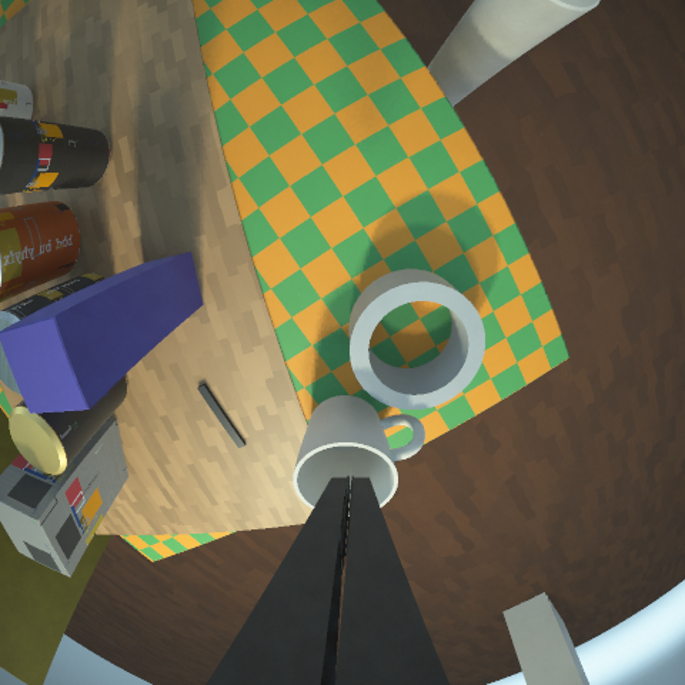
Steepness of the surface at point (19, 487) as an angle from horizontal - 90°
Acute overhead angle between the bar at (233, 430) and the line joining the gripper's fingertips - 68°
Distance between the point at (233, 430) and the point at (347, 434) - 137 mm
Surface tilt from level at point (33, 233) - 90°
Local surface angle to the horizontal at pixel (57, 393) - 0°
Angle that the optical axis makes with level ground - 68°
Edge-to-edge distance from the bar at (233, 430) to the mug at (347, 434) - 68 mm
